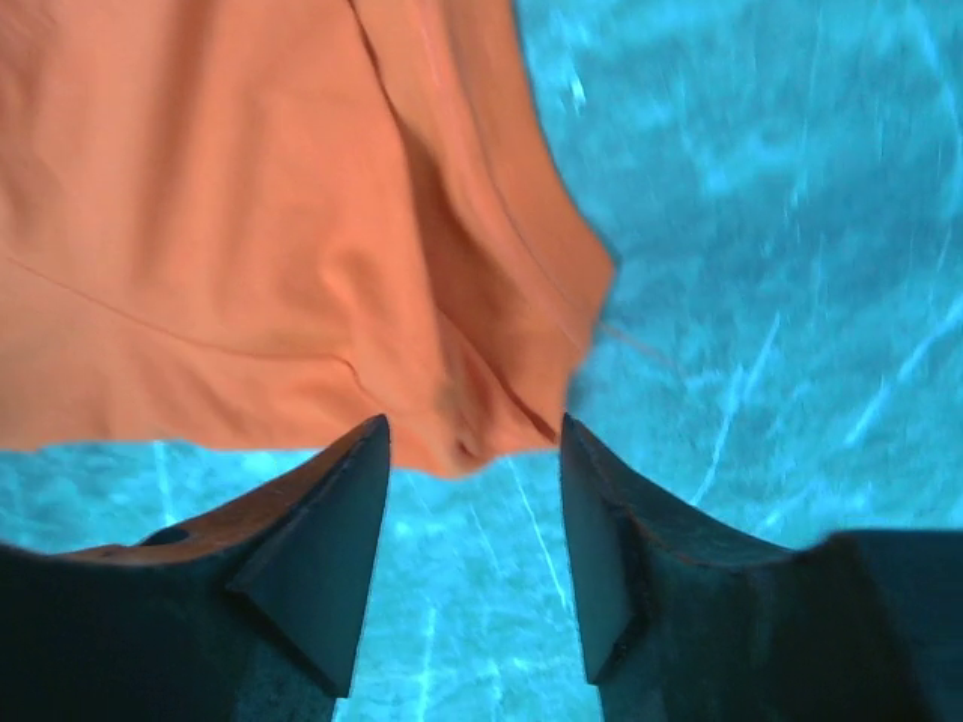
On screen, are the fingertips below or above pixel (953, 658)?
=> Above
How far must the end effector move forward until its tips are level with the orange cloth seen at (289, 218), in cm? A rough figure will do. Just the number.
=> 9
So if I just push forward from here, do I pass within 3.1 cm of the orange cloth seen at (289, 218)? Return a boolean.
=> False
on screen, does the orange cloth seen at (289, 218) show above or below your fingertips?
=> Above
